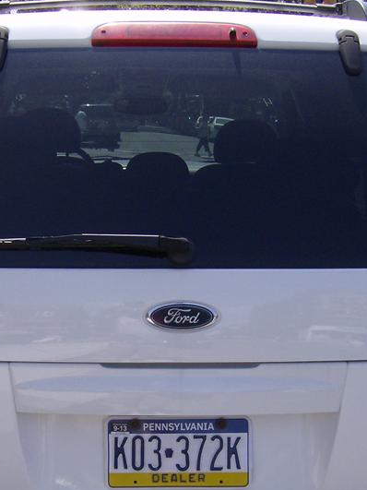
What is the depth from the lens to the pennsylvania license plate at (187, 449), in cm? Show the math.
Opposite edges: (107, 453), (249, 452)
True size across the view ≈ 29.4 cm
Apparent size = sqrt((249 - 107)^2 + (453 - 452)^2) = 142 px
Focal length ≈ 980 px
Depth = focal length * true size / apparent size = 980 * 29.4 / 142 = 202.9 cm
